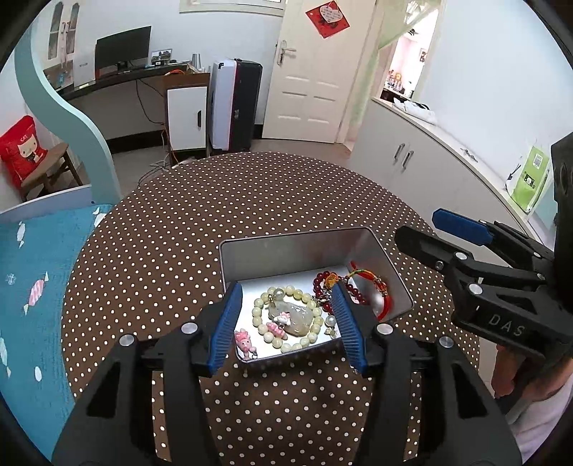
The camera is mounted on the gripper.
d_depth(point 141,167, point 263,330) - 1.27 meters
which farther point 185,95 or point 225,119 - point 225,119
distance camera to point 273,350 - 0.17 meters
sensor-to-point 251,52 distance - 1.42 meters
